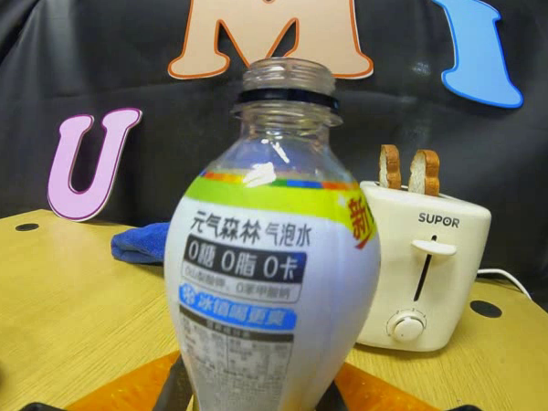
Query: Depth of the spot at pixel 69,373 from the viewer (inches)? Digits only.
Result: 6.3
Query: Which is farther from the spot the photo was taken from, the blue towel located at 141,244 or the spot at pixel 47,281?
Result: blue towel located at 141,244
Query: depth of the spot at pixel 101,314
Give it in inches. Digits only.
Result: 10.8
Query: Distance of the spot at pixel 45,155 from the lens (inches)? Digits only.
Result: 27.4
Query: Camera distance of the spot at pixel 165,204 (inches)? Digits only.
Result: 26.4
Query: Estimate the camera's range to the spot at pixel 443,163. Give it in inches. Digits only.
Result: 18.9
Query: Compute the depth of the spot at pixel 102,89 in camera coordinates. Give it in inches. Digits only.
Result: 25.0
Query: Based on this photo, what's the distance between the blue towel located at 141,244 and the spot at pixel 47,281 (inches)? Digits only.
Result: 6.5
